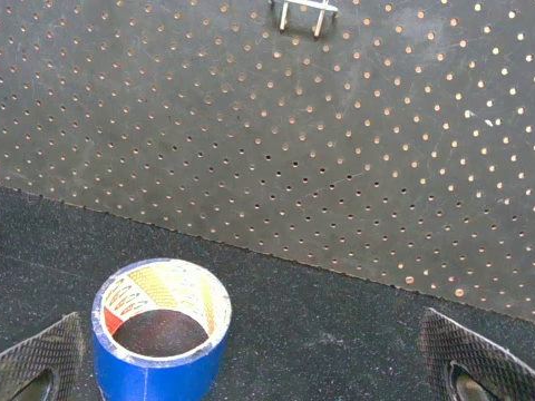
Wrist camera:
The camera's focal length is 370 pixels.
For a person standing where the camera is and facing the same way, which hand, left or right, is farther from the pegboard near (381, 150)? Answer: left
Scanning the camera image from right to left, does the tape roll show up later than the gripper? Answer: yes
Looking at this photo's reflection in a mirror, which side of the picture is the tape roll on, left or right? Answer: right
